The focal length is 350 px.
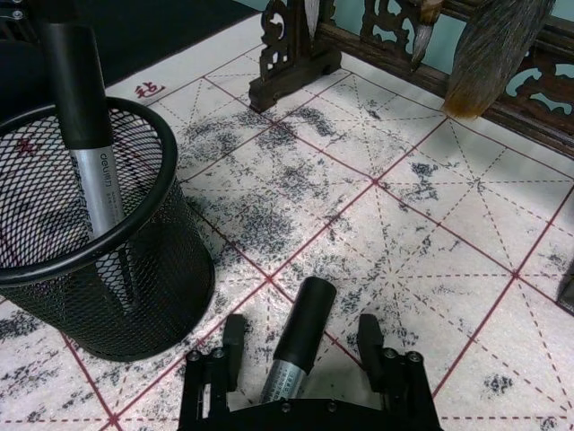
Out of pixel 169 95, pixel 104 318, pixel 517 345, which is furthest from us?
pixel 169 95

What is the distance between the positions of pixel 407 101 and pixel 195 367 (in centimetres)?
26.1

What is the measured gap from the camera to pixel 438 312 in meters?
0.185

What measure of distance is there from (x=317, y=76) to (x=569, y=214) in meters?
0.215

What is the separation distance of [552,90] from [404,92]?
0.138 meters

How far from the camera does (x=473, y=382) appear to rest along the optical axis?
165 millimetres

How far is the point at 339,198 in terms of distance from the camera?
233mm

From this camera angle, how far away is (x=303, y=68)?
0.293 metres

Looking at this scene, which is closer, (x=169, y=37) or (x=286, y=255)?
(x=286, y=255)

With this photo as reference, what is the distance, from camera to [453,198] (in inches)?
9.07

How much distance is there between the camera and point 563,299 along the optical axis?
18.4 centimetres

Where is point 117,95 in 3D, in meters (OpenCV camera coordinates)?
(-0.149, -0.107, 0.312)

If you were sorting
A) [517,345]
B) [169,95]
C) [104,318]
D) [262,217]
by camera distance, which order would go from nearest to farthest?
[104,318], [517,345], [262,217], [169,95]

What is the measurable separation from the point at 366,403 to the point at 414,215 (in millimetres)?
116

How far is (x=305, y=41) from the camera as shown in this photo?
275mm

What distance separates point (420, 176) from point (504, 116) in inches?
2.48

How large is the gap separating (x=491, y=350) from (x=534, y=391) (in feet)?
0.074

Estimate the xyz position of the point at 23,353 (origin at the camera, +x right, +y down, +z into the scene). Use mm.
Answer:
(-133, 70, 179)

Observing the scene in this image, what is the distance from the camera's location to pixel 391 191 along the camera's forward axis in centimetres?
23.5

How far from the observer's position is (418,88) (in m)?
0.304

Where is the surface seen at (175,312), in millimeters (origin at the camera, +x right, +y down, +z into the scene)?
(-51, 45, 165)

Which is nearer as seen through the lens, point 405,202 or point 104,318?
point 104,318

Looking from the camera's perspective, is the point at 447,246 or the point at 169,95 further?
the point at 169,95
